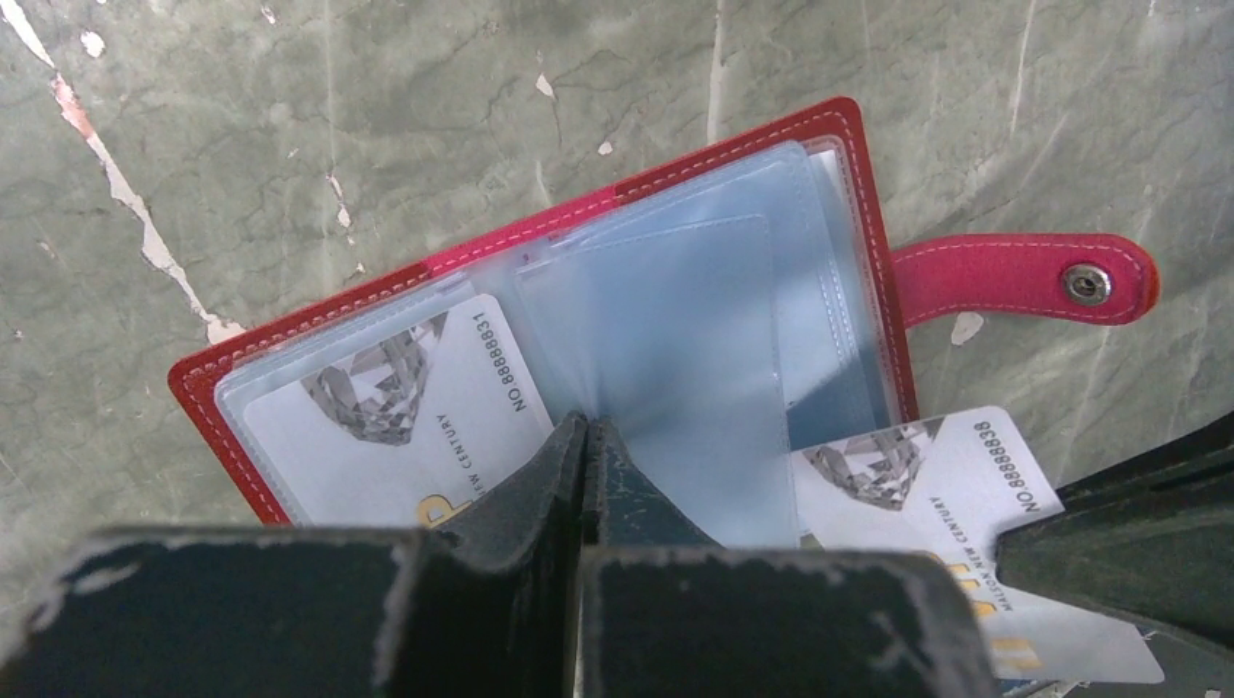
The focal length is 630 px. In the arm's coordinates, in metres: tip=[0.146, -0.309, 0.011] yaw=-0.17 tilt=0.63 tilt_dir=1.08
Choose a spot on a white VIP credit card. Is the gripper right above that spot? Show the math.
White VIP credit card: pixel (923, 486)
Where the gripper would land: (584, 416)
Error right in the image: about 0.065 m
Error up in the image: about -0.004 m
Image right, in the arm's axes = (cos(yaw), sin(yaw)) = (cos(-0.17), sin(-0.17)) = (0.986, -0.169)
Image up, in the arm's axes = (-sin(yaw), cos(yaw)) = (0.169, 0.986)
Move = error right * image right + error up * image up = 0.065 * (0.986, -0.169) + (-0.004) * (0.169, 0.986) = (0.063, -0.015) m
Target = tip + move = (0.146, -0.309) + (0.063, -0.015) = (0.209, -0.324) m
Length of the move = sqrt(0.063^2 + (-0.015)^2) = 0.065 m
Lined up (within 0.02 m)? 0.065 >= 0.02, so no
